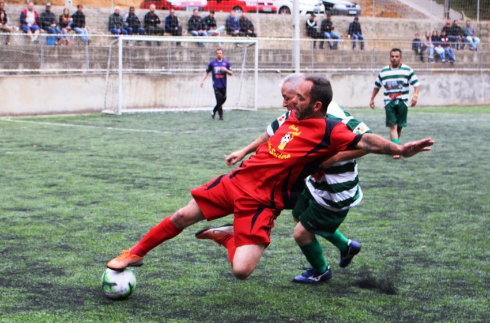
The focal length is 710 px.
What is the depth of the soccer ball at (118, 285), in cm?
410.2
